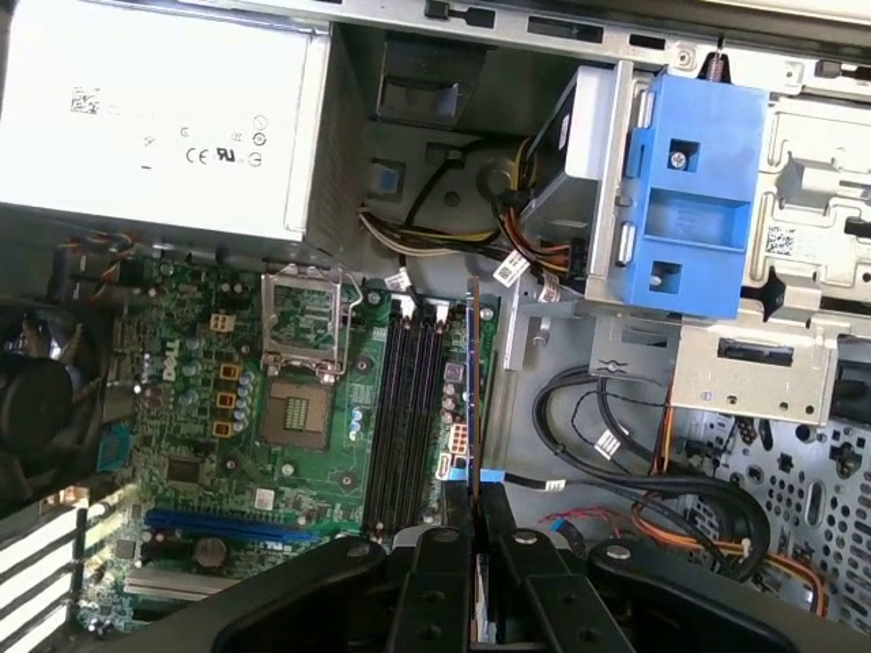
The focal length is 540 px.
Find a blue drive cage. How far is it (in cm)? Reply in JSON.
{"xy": [694, 162], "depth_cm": 19.0}
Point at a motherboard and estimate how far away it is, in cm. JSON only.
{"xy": [252, 456], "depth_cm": 34.5}
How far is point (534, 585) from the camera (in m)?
0.094
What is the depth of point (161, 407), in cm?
34.3
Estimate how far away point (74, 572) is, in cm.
34.3
